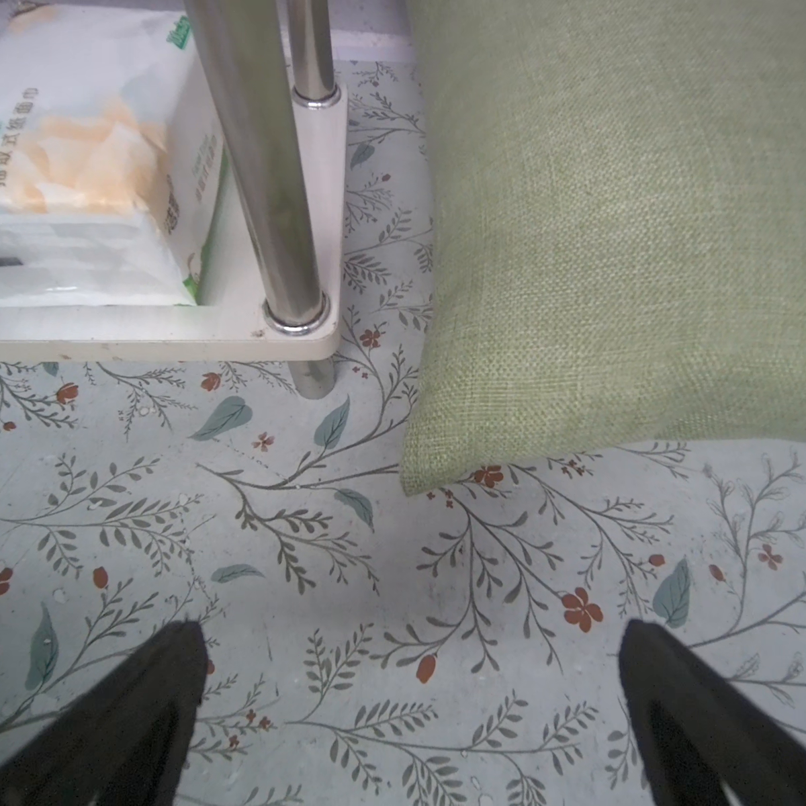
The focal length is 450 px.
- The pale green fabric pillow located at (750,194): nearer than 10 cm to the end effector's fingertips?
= no
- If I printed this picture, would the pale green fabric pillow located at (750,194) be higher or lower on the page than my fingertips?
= higher
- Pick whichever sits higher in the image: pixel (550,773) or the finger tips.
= the finger tips
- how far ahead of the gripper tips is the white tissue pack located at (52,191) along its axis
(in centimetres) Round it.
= 11
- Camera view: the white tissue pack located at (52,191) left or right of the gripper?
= left
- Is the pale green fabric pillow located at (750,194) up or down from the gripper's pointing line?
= up
